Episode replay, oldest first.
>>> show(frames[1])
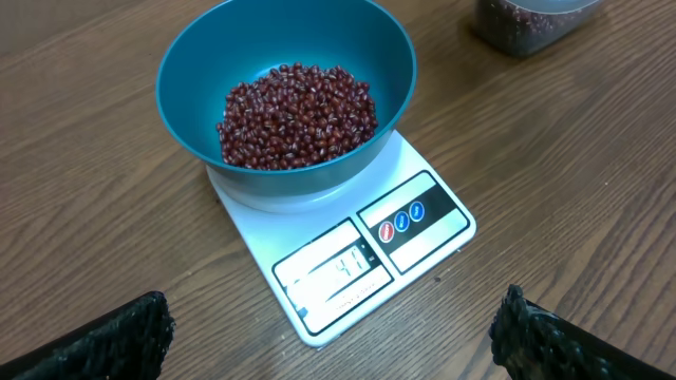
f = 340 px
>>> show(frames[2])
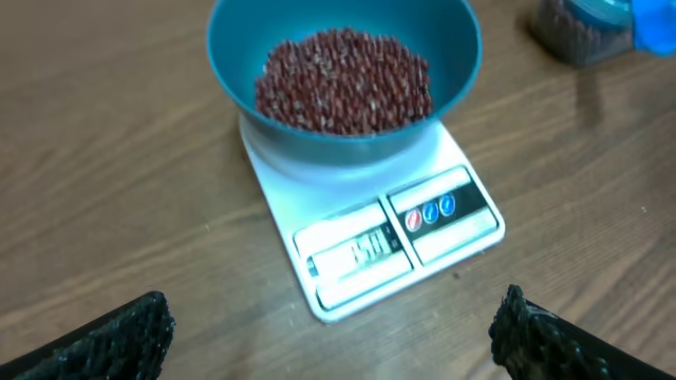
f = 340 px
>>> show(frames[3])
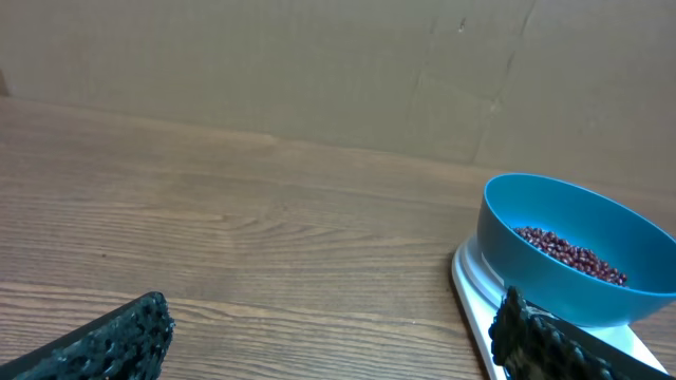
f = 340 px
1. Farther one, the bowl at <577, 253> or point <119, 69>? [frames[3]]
Probably point <119, 69>.
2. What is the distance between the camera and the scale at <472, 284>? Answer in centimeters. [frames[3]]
About 32.3 cm.
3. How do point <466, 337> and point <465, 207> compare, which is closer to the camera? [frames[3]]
Looks like point <466, 337>.
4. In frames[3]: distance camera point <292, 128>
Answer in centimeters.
It's 60.5 cm away.
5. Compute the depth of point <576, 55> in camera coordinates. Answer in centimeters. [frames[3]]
I'd estimate 55.7 cm.
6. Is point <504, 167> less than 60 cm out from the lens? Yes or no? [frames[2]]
yes
